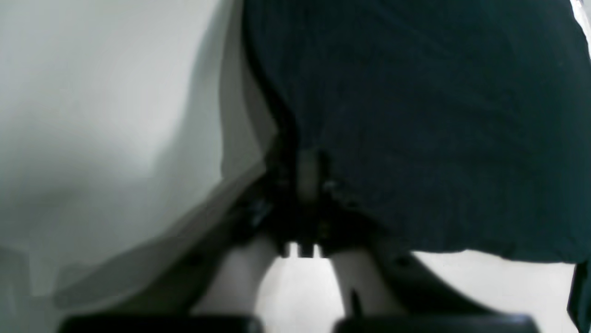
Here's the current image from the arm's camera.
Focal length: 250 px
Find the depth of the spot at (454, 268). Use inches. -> 7 in
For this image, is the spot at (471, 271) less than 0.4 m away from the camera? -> yes
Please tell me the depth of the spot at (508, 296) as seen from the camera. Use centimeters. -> 20 cm
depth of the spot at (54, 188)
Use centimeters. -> 8 cm
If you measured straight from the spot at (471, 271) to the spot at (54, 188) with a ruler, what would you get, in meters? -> 0.24 m
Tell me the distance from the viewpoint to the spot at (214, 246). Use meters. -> 0.07 m
